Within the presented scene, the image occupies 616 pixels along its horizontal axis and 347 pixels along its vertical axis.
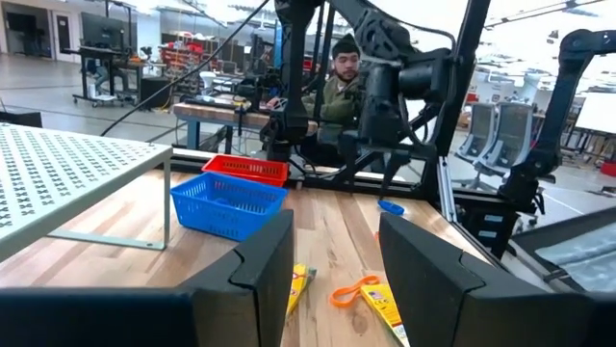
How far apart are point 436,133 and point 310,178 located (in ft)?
1.172

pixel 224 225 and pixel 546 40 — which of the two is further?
pixel 546 40

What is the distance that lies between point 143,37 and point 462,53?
4.296 metres

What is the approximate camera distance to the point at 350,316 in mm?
393

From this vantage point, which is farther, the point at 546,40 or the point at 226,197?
the point at 546,40

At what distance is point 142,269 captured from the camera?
1.380 feet

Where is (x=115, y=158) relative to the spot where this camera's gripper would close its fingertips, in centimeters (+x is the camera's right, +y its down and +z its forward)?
(-23.3, -3.9, 24.4)

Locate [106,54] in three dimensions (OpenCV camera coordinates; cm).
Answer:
(-253.4, -151.4, 383.3)

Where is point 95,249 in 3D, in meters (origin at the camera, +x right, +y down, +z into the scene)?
(-0.311, 0.106, 0.447)

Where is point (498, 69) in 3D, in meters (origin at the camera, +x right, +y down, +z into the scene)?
(2.148, -1.215, 3.526)

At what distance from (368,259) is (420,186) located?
0.424 metres

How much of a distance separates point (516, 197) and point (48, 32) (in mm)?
5587

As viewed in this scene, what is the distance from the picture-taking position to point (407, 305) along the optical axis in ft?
0.276

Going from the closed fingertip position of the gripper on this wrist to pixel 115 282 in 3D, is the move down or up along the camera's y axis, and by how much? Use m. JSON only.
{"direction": "down", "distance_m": 0.114}

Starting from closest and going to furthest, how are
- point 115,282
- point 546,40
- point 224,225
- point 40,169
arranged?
point 40,169, point 115,282, point 224,225, point 546,40

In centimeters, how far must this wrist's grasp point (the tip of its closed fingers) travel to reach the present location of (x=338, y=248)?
45.8

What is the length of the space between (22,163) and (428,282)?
1.260ft

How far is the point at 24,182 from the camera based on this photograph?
0.264 meters

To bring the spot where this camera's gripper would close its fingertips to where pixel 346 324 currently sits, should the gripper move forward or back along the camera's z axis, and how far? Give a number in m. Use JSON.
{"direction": "forward", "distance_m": 0.270}

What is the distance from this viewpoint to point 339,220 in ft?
2.188

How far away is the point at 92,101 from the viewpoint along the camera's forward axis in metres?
3.818

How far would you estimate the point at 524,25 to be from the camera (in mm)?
3344

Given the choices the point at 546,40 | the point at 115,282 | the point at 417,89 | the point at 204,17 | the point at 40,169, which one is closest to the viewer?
the point at 40,169

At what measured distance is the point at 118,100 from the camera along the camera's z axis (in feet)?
12.863

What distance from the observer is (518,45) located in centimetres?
340.7

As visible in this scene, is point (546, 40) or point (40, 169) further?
point (546, 40)

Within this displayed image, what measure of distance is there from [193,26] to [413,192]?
3924mm
